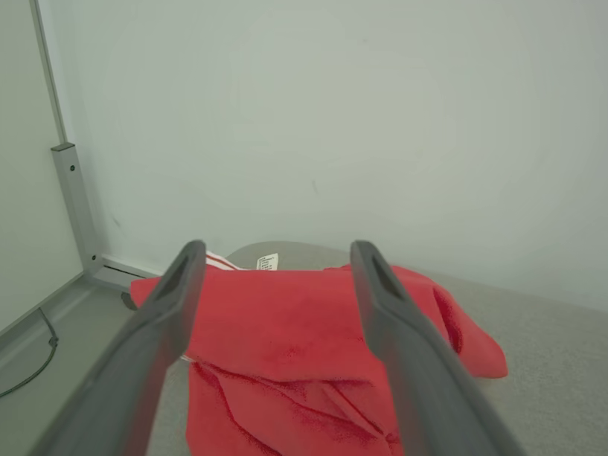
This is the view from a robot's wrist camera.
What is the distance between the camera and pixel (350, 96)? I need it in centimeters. 51.3 centimeters
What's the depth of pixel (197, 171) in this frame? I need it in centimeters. 63.7 centimeters
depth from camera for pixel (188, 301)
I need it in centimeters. 8.4 centimeters
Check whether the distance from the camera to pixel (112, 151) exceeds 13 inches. Yes
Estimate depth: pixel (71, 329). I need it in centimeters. 72.1 centimeters
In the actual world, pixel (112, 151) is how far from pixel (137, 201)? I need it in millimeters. 108 millimeters
